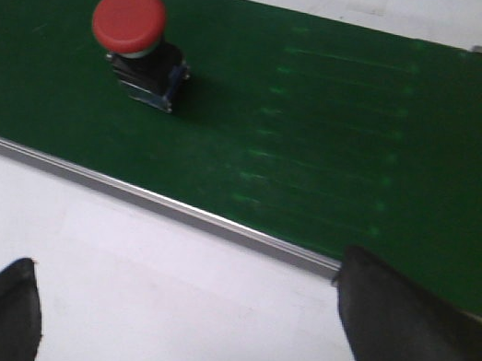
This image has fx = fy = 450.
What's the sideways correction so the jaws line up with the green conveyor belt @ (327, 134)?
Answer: 81 millimeters right
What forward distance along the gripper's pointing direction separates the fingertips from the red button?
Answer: 130 millimeters
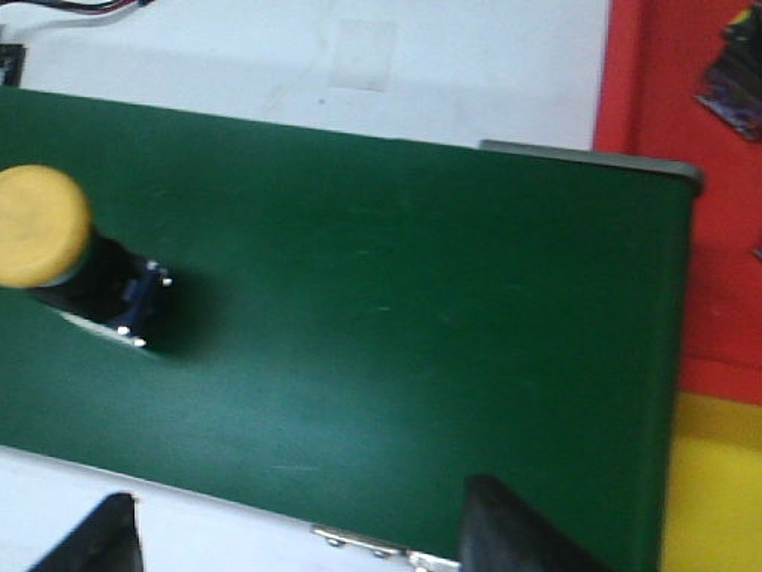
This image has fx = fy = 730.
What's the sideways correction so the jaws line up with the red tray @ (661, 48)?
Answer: 173 millimeters right
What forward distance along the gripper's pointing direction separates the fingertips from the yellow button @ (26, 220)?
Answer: 101 millimeters
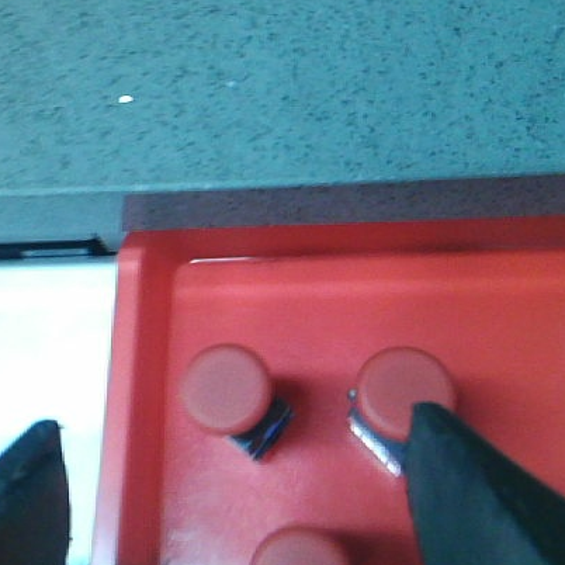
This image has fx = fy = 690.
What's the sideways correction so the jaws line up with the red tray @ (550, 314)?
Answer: 154 millimeters right
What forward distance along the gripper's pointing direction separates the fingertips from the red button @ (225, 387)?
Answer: 146 millimeters
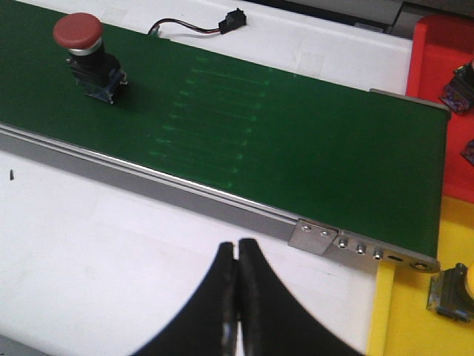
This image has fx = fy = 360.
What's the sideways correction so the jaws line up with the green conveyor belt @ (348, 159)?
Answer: 97 millimeters right
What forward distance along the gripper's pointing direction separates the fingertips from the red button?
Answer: 213 millimeters
